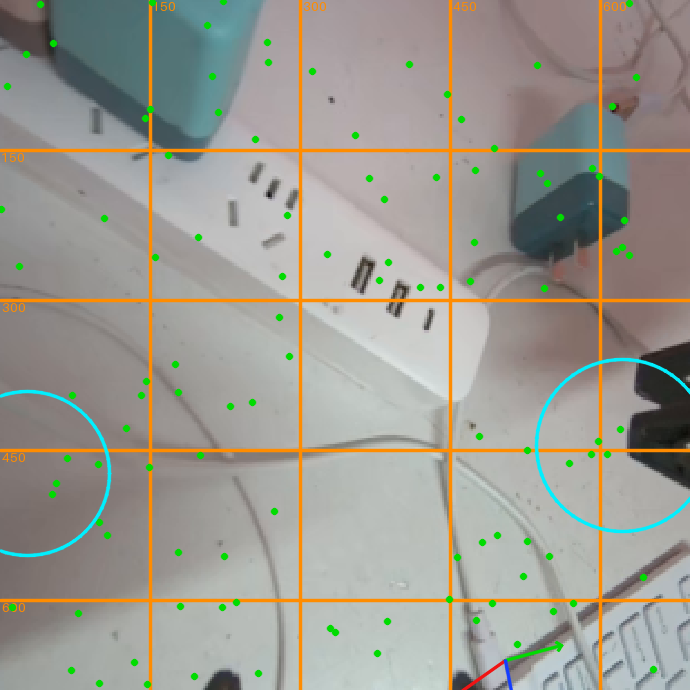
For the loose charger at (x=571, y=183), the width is 45 millimetres.
